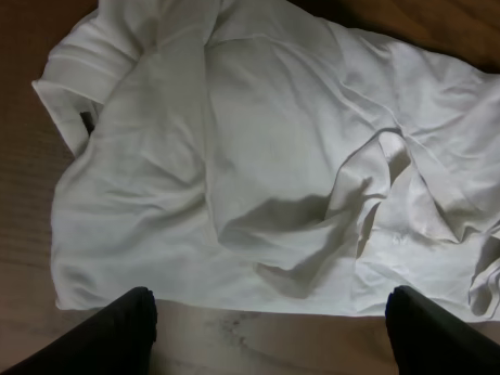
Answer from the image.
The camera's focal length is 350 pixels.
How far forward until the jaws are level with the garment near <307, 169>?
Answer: Roughly 3.9 inches
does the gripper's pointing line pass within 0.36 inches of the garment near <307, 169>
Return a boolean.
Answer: False
